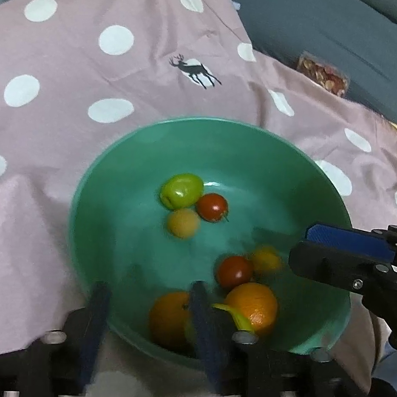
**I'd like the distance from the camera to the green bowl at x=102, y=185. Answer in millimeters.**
Its depth is about 195 mm.

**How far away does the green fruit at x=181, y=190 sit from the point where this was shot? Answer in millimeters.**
Roughly 245 mm from the viewpoint.

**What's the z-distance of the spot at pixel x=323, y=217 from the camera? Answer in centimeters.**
The camera is 21.0 cm from the spot at pixel x=323, y=217.

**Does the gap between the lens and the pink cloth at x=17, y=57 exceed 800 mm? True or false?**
false

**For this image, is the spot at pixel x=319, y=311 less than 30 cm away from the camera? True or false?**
true

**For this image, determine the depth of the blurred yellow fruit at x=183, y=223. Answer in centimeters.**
Maybe 23.4 cm.

